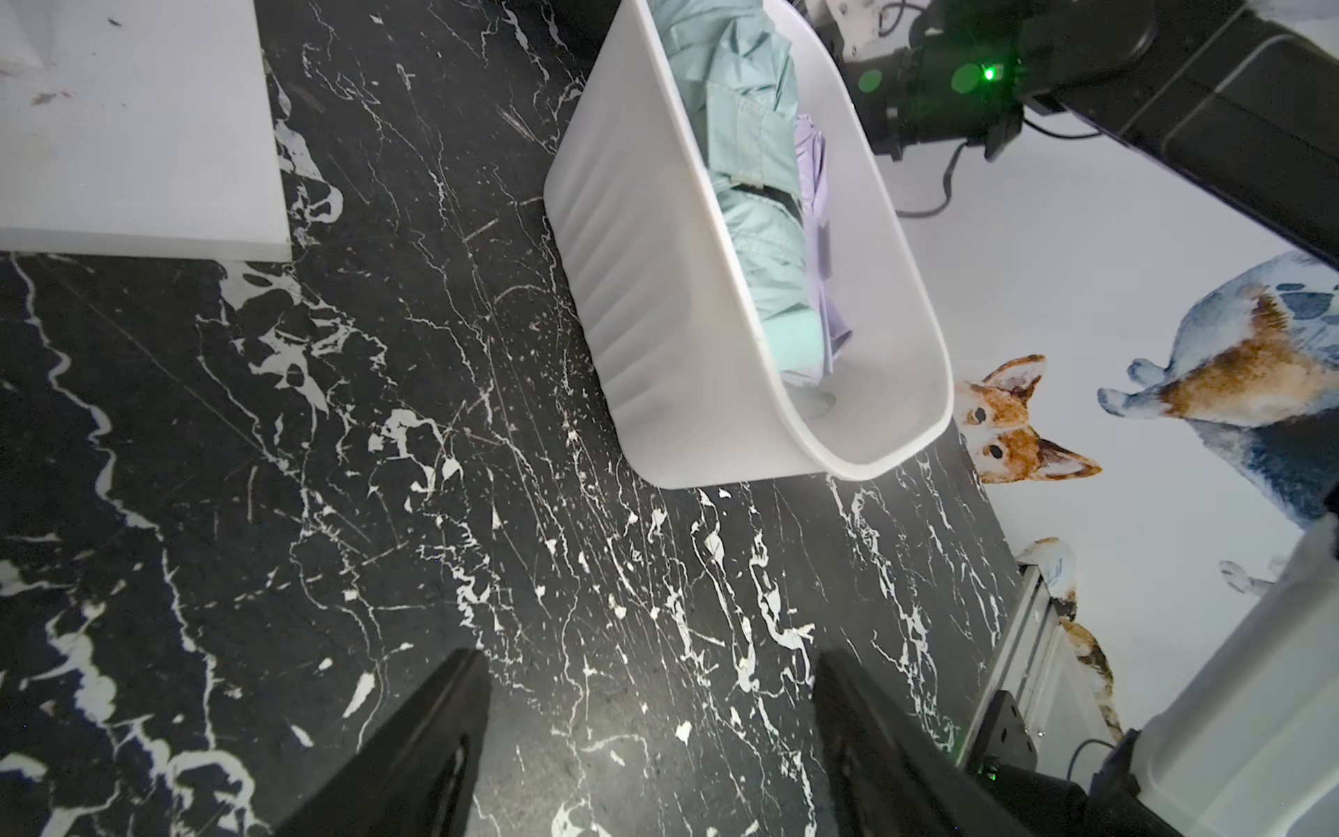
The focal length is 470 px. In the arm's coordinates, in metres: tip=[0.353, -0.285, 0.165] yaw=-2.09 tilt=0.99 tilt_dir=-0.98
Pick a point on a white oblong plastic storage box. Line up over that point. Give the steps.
White oblong plastic storage box: at (708, 423)
Going straight down, the gripper lands at: (466, 637)
Gap right in the picture: about 0.071 m
Gap up in the picture: about 0.084 m
Picture right, in the arm's axes = (cos(yaw), sin(yaw)) = (cos(-2.09), sin(-2.09)) = (-0.496, -0.868)
Picture up, in the arm's axes = (-sin(yaw), cos(yaw)) = (0.868, -0.496)
Move = gap right * picture right + gap up * picture up = 0.071 * (-0.496, -0.868) + 0.084 * (0.868, -0.496) = (0.038, -0.103) m
New position = tip + move = (0.353, -0.285) + (0.038, -0.103) = (0.391, -0.388) m
Length of the move = sqrt(0.038^2 + (-0.103)^2) = 0.110 m
Already lined up (within 0.02 m)? 0.110 >= 0.02, so no
